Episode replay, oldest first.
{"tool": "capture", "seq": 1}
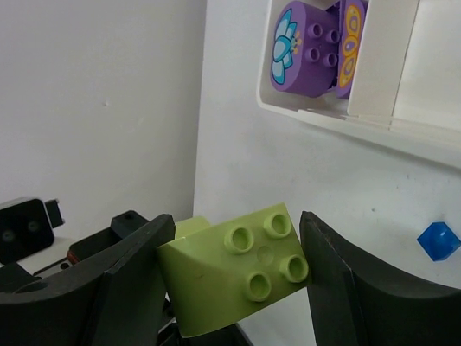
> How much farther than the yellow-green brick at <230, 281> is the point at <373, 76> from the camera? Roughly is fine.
8 cm
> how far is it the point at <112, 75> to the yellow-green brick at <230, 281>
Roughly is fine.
61 cm
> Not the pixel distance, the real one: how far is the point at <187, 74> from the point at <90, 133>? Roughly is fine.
22 cm
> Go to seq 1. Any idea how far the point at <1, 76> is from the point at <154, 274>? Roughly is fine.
61 cm
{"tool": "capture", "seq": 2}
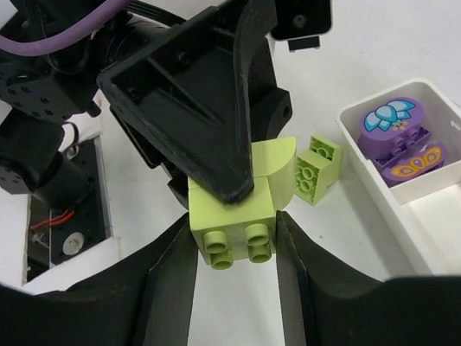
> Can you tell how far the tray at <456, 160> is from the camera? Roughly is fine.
30 cm
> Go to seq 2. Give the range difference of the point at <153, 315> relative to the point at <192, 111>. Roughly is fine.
-7 cm
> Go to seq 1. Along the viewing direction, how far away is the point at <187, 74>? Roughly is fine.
69 cm
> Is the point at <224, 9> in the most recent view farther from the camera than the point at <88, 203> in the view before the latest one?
no
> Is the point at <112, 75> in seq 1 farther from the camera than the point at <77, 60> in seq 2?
yes
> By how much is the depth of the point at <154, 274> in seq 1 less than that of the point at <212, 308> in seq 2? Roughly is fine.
21 cm
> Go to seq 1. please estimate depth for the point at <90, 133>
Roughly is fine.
65 cm
